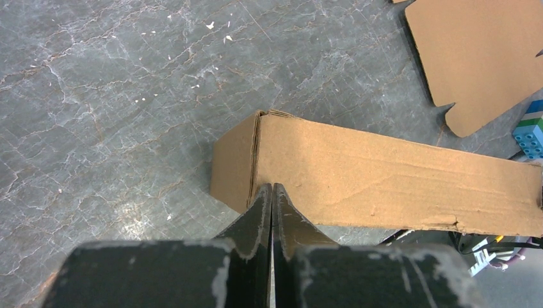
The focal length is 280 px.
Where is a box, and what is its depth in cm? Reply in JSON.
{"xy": [362, 179], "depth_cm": 17.4}
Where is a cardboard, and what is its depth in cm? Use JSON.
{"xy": [478, 36], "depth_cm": 48.3}
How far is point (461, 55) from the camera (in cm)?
46.7
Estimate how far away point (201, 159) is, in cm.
31.7
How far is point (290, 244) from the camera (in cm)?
7.4
